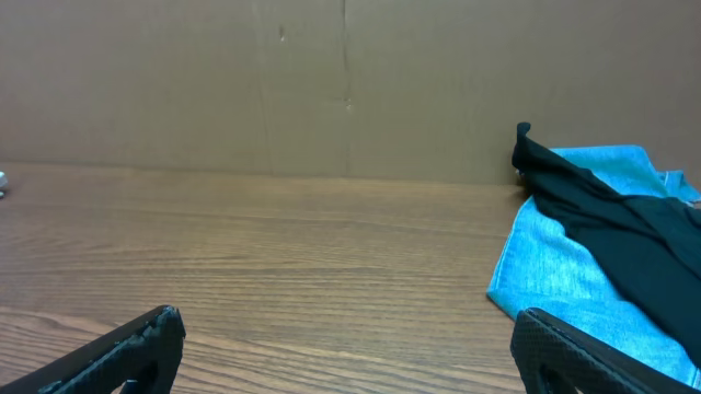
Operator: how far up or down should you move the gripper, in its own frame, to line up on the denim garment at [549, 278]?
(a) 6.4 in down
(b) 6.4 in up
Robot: (a) 6.4 in down
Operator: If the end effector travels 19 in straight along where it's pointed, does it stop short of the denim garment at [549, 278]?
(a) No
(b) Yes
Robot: (a) No
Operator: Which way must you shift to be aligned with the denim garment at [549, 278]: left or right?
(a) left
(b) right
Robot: (b) right
